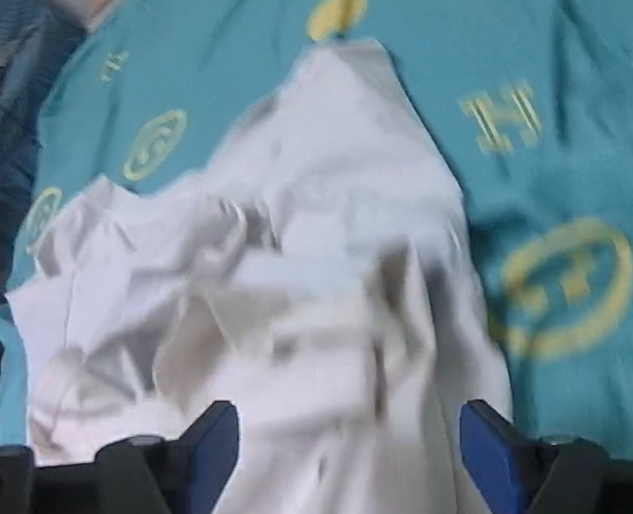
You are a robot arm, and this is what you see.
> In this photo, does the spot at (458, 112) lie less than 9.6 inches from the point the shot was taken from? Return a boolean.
False
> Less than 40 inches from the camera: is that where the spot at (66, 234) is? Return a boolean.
True
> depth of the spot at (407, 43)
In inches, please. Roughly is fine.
15 inches.
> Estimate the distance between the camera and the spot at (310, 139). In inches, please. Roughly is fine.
13 inches.
